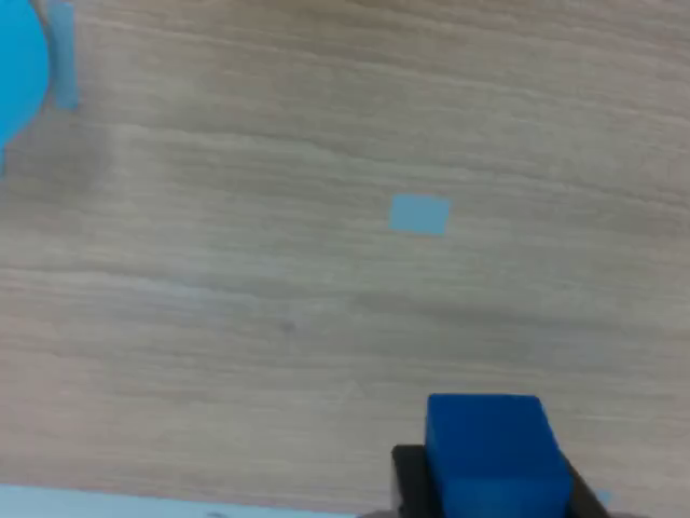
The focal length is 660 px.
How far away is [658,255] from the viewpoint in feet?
1.063

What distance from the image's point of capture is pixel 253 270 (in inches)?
12.80

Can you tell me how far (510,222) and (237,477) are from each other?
228mm

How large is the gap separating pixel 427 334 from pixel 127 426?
18.0 centimetres

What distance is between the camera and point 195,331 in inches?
13.58

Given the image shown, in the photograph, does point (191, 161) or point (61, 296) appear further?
point (61, 296)

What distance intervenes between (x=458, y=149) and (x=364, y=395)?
15.3 cm

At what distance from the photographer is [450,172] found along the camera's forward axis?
0.299 meters

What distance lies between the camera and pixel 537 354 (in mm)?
356

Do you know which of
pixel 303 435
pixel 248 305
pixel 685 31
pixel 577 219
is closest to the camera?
pixel 685 31

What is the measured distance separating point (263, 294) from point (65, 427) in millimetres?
150

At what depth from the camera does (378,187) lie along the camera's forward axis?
11.89 inches

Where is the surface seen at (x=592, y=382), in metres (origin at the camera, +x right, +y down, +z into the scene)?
(0.137, 0.067, 0.367)

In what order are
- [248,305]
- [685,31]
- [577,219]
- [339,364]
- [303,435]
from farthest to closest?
[303,435], [339,364], [248,305], [577,219], [685,31]

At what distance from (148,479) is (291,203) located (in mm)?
210

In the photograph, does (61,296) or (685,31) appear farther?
(61,296)

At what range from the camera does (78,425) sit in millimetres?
380

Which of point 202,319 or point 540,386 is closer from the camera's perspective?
point 202,319

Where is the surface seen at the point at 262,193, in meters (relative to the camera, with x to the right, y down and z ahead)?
(-0.038, -0.031, 0.303)

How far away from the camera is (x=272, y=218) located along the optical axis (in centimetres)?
31.0

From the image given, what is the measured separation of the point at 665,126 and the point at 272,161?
0.172 m

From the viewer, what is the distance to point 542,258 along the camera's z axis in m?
0.324

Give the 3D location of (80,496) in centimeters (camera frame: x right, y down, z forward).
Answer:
(-16.3, 14.6, 41.3)
